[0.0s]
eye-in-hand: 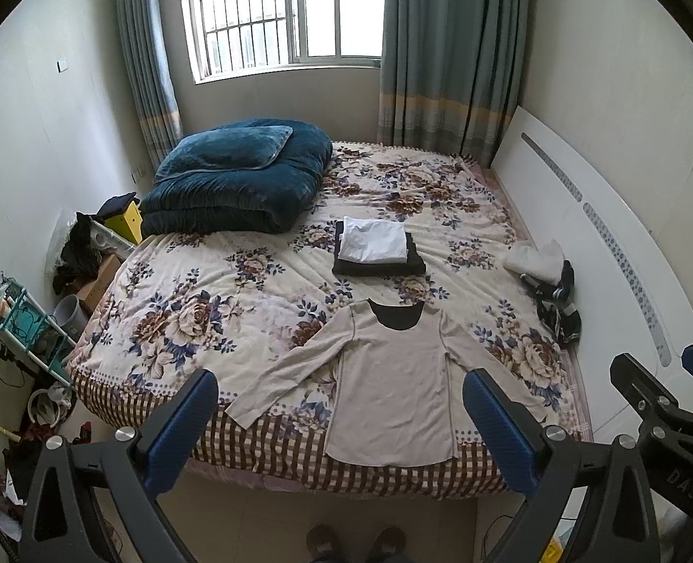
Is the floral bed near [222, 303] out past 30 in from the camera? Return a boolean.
True
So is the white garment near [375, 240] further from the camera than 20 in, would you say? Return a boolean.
True
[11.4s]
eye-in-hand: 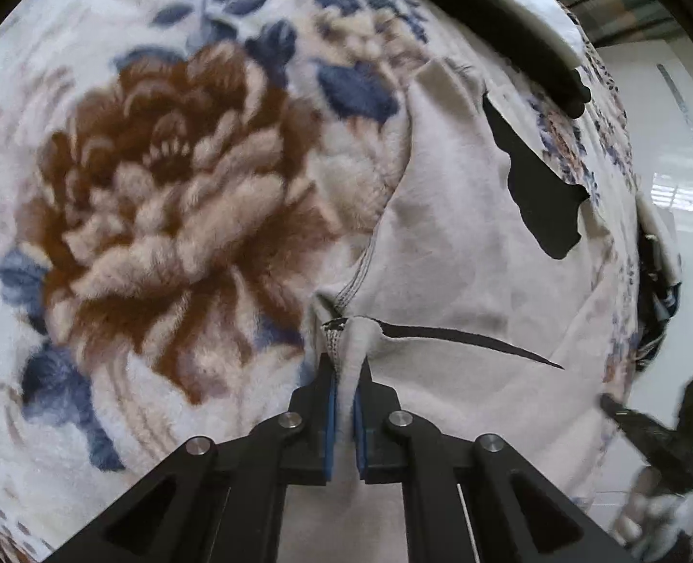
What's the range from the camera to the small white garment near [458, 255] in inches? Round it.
6 in
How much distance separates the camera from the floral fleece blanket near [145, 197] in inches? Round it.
4 in
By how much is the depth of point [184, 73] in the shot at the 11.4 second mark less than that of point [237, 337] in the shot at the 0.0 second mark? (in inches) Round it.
31 in
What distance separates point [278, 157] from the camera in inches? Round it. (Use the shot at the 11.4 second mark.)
5 in
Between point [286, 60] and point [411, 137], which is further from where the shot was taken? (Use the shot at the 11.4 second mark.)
Point [411, 137]
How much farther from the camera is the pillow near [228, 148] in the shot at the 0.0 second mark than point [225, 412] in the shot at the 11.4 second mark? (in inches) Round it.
44 in
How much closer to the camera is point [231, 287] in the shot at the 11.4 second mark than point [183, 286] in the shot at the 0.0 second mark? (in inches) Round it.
35 in
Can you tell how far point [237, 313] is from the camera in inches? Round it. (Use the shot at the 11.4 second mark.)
4 in
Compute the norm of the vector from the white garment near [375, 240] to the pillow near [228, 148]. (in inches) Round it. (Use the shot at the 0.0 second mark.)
33 in
